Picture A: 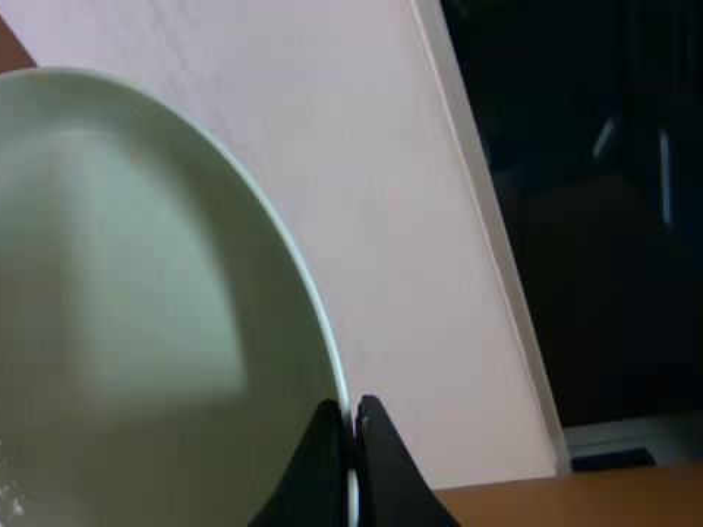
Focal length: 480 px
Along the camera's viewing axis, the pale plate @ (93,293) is 0.116 m out.
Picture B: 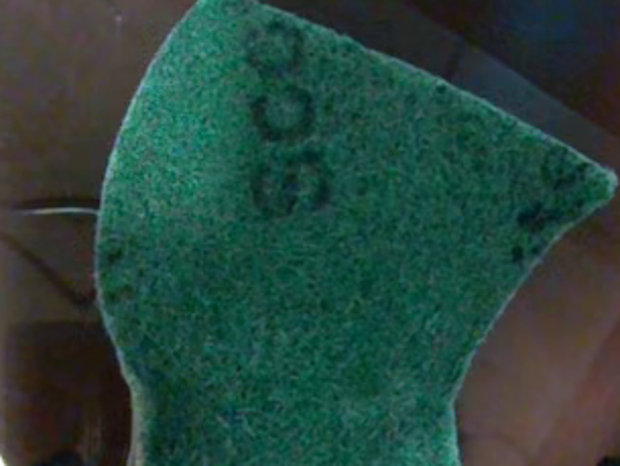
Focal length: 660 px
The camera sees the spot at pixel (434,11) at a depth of 0.126 m.
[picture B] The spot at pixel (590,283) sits 0.135 m from the camera.
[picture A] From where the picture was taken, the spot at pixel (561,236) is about 0.760 m away.
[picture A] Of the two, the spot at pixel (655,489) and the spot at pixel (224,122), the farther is the spot at pixel (655,489).
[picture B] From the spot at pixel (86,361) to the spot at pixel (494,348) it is 0.078 m.
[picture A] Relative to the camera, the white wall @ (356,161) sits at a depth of 0.490 m.
